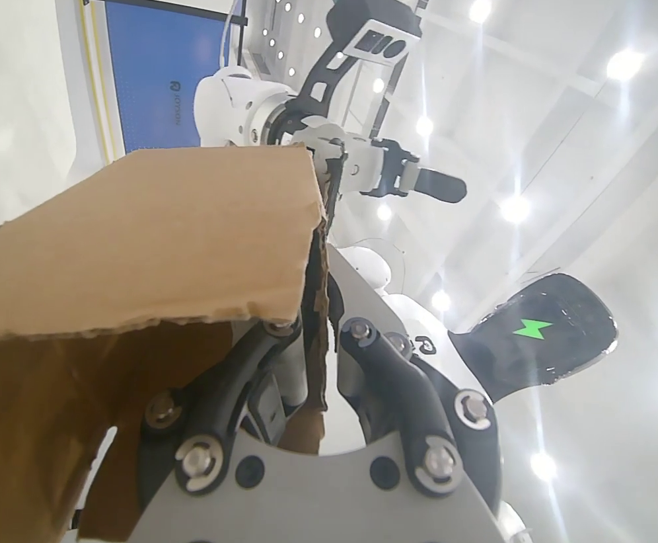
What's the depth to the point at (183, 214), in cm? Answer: 9.7 centimetres
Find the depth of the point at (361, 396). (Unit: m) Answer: 0.092 metres
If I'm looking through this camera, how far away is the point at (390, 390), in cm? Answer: 7.9 centimetres
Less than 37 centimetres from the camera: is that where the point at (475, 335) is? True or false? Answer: false
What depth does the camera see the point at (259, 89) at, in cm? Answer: 28.7 centimetres
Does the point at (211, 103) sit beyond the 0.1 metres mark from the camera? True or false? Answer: true
